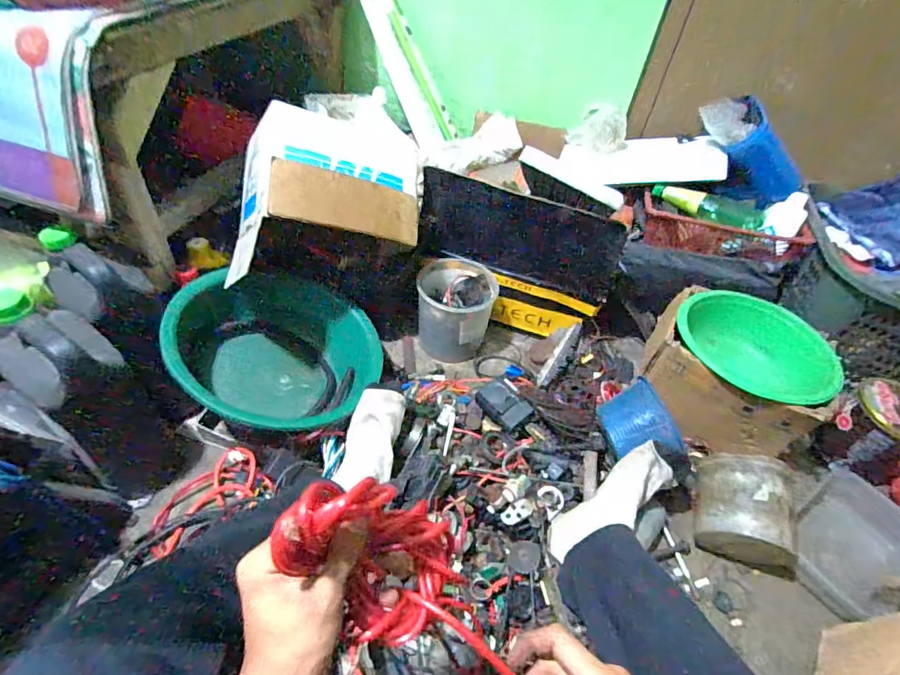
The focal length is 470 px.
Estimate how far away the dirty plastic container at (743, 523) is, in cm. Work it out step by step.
Edges: (751, 455), (752, 568)
Physical span ≈ 18.0 cm
Span in the image = √((752 − 751)² + (568 − 455)²) = 113 px
Depth = focal length × physical span / span in the image = 470 × 18.0 / 113 = 74.9 cm
